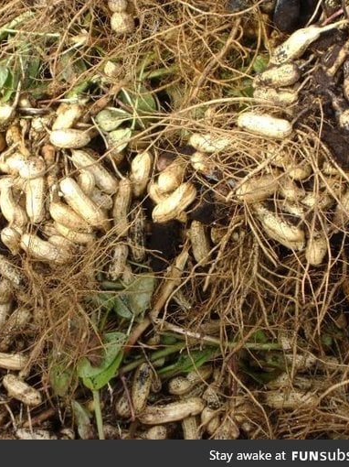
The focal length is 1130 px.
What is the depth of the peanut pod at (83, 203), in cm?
76.6
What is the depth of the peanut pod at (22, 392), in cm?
78.6
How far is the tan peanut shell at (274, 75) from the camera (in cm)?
74.3
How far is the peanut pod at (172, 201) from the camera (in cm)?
76.5
